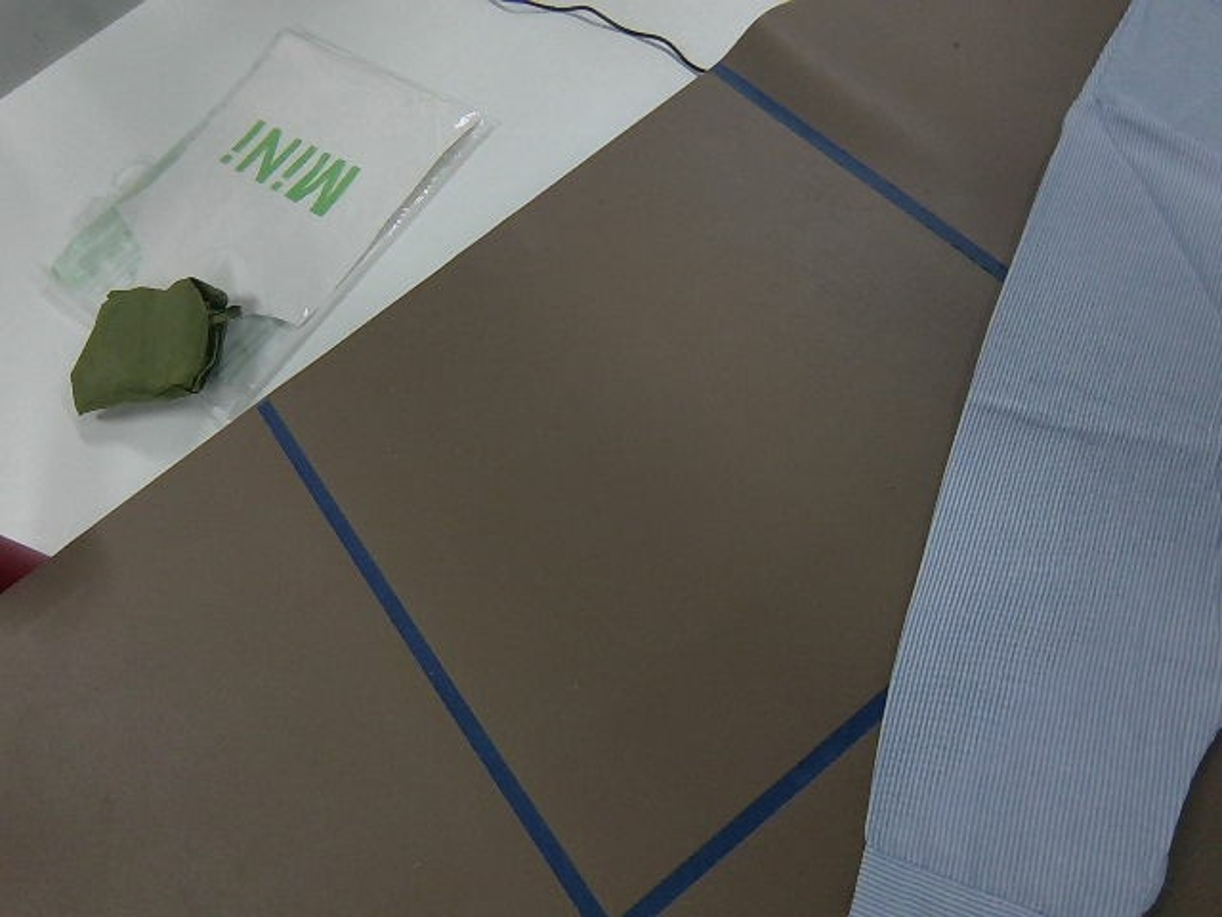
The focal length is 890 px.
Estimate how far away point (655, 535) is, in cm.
50.1
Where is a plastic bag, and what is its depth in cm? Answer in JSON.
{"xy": [308, 172], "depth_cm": 83.3}
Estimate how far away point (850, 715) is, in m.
0.441
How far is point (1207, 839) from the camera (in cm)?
39.3
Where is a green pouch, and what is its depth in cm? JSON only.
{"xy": [155, 344], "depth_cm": 72.6}
